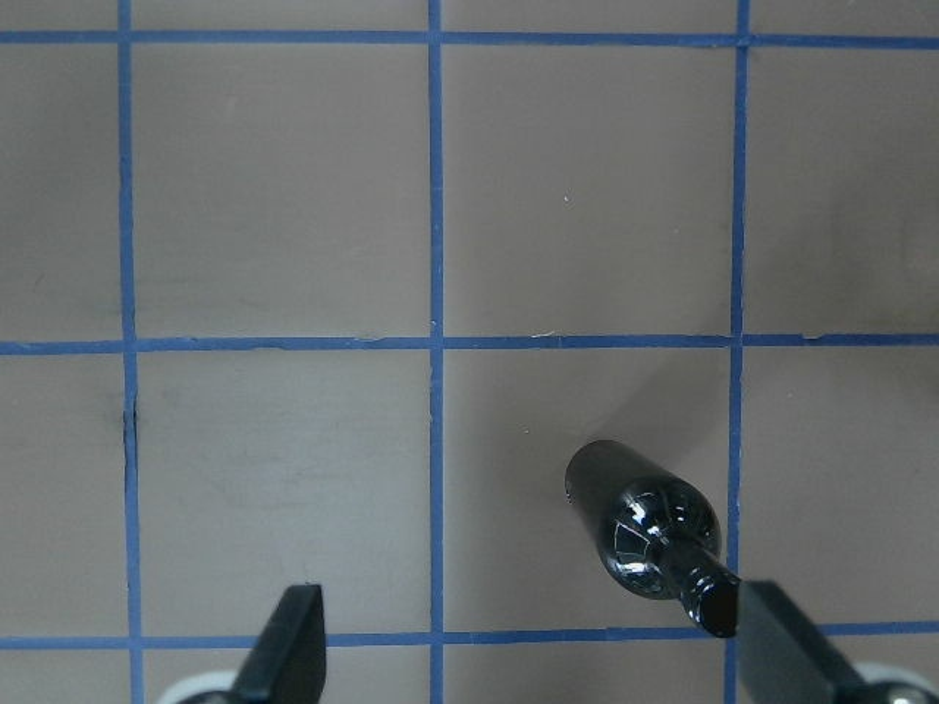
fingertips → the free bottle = 233 millimeters
